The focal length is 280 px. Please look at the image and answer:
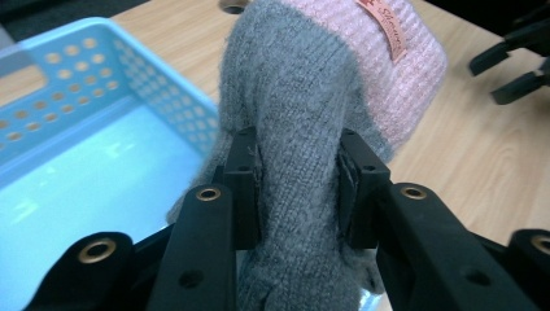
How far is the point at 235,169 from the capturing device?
78 millimetres

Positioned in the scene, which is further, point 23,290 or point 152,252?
point 23,290

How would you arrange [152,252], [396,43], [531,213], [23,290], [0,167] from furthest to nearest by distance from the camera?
[531,213], [0,167], [23,290], [396,43], [152,252]

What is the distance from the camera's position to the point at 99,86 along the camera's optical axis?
27.0 cm

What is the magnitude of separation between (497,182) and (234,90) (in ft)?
1.03

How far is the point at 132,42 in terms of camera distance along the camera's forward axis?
0.765 ft

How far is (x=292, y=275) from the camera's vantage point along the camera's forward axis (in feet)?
0.26

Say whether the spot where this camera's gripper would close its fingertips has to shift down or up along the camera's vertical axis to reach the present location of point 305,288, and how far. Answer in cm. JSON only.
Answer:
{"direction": "down", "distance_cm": 4.3}

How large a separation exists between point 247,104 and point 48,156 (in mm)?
251

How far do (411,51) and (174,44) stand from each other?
32.4 centimetres

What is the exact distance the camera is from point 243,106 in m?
0.11

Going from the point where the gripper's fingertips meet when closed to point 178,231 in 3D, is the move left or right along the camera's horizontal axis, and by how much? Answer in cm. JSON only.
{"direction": "left", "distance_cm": 2.6}

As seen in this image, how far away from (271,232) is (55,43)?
248 mm

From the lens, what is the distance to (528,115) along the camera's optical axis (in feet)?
1.15

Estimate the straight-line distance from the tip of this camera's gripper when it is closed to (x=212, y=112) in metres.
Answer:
0.12

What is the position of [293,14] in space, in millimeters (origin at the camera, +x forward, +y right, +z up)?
(95, 6, 48)

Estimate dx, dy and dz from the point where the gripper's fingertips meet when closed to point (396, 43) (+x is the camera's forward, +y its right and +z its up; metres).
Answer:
(0.011, 0.047, 0.043)

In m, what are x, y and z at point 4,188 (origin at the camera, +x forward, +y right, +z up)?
(0.238, -0.230, -0.028)

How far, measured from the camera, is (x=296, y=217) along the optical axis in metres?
0.08

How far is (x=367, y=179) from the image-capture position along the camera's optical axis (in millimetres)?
76

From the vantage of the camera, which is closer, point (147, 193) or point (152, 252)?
point (152, 252)

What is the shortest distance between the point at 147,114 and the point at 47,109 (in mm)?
82

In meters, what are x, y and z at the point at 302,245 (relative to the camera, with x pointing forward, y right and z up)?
(0.081, 0.008, -0.026)

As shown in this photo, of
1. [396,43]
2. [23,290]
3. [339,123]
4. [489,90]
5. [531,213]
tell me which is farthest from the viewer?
[489,90]

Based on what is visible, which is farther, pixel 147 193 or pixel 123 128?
pixel 123 128

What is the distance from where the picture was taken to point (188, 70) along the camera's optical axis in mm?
340

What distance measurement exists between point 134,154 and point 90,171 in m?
0.04
